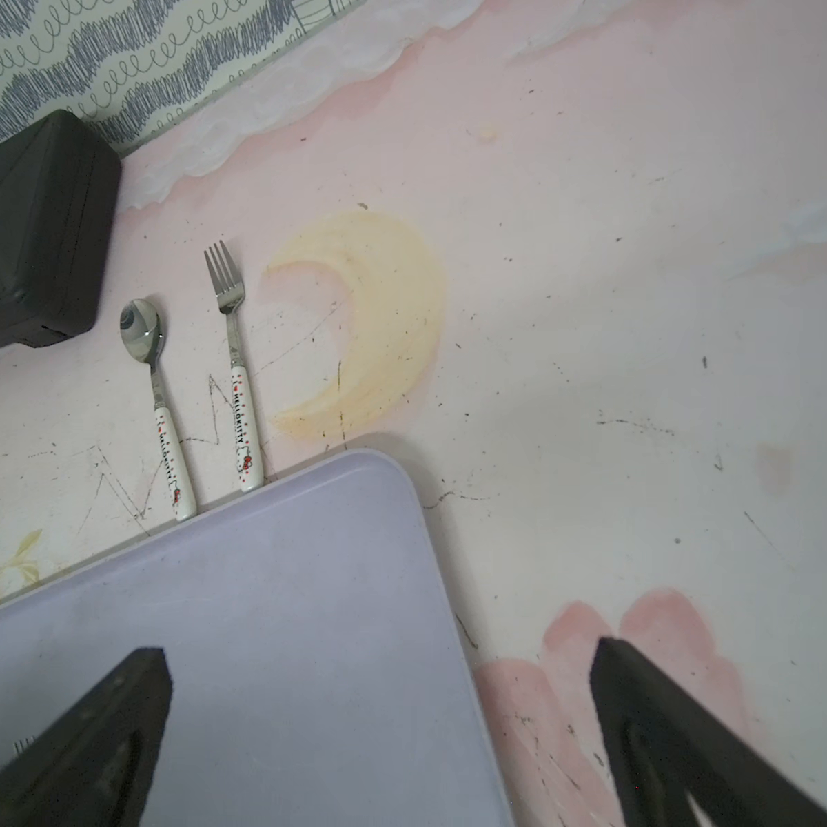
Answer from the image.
Input: How far away does the Hello Kitty spoon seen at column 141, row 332 sit from the point where this was shot?
Output: Approximately 35.5 centimeters
Input: lateral delta fingertips to the Hello Kitty spoon
Output: Left: 18.2 centimeters
